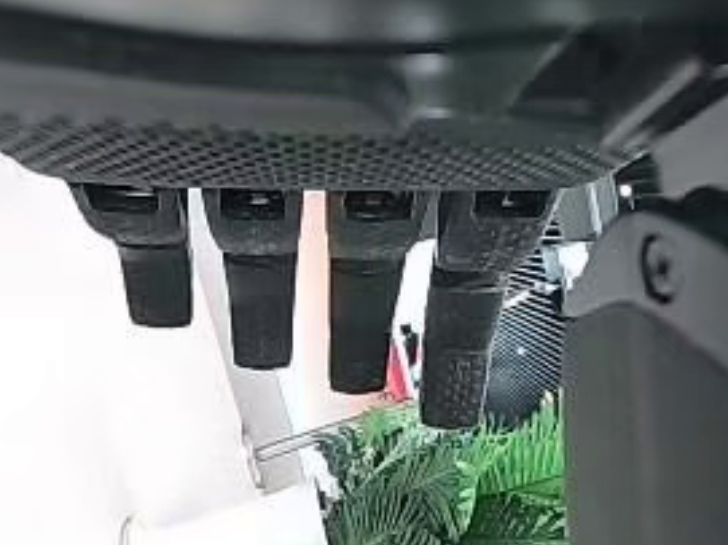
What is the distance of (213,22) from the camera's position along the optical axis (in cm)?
5.4

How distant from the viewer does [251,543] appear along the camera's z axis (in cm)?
140.3

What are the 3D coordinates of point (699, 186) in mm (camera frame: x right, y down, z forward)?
(26, -6, 69)

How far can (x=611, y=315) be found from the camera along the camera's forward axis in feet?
0.270

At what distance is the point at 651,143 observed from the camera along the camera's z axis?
69 mm

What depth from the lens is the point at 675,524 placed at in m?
0.075

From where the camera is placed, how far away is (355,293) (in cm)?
16.5

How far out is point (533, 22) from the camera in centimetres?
5.4

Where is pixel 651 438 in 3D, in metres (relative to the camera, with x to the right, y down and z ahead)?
(0.027, 0.016, 0.077)

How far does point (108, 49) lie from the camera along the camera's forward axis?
5.5 centimetres

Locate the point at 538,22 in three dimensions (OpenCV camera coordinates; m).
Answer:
(0.010, -0.015, 0.054)

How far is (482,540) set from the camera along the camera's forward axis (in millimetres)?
1345
